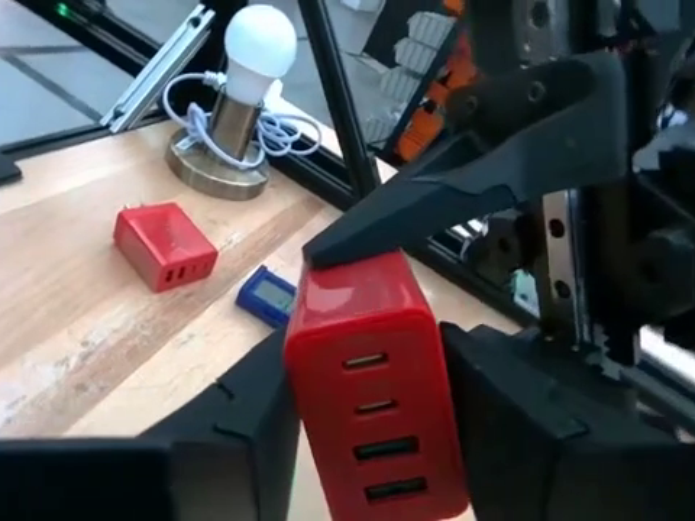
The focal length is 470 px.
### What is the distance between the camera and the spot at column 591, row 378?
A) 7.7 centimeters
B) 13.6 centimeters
B)

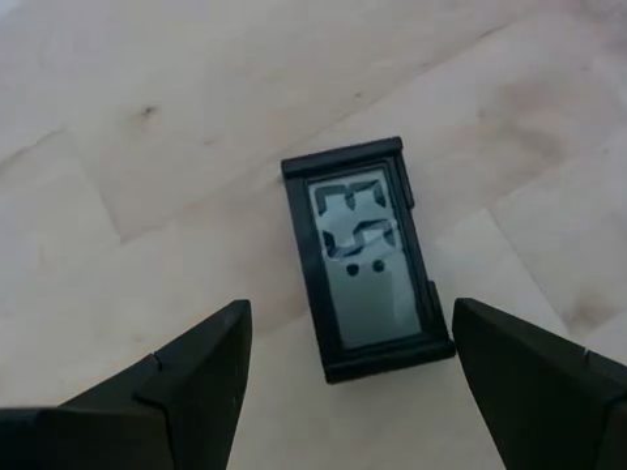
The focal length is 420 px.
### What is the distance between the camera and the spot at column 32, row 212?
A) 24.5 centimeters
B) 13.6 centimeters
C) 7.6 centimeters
B)

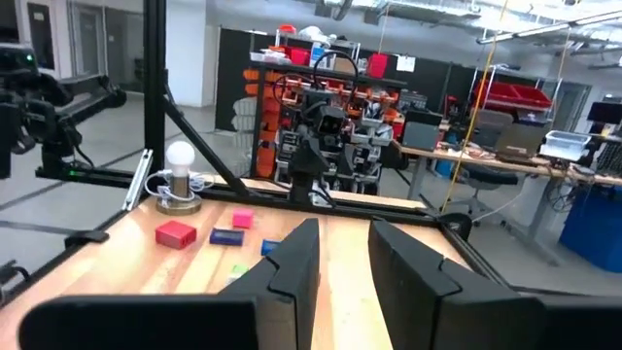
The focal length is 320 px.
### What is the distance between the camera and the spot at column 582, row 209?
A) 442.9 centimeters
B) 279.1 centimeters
B)

